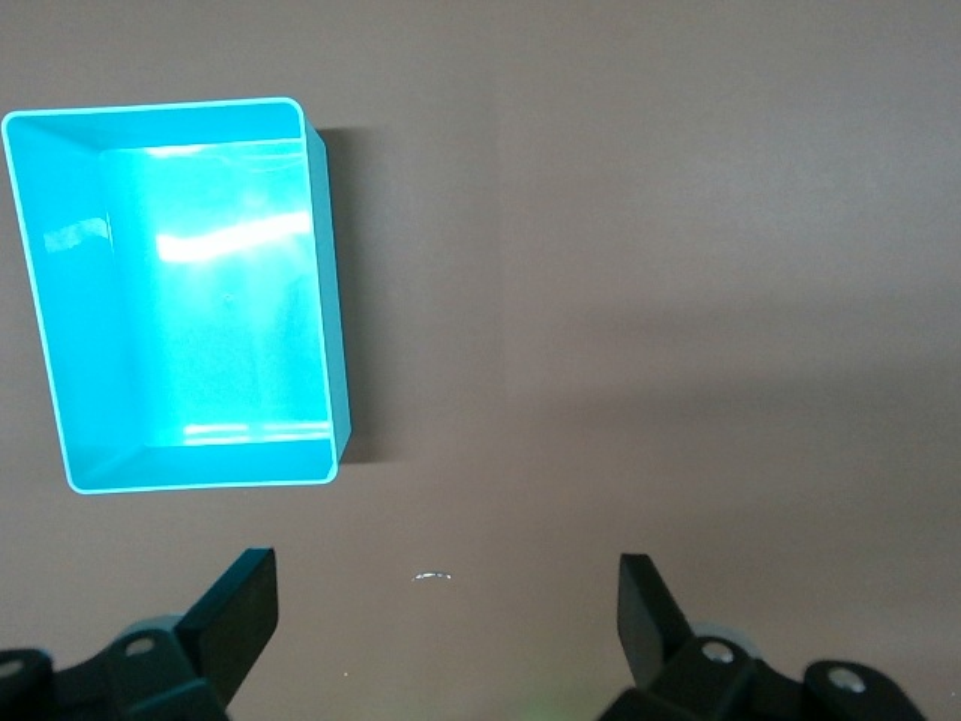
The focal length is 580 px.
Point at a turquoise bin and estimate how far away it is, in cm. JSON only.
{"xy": [177, 232], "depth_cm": 57.2}
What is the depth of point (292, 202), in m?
0.57
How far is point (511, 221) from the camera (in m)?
0.57
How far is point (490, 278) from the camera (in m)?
0.58
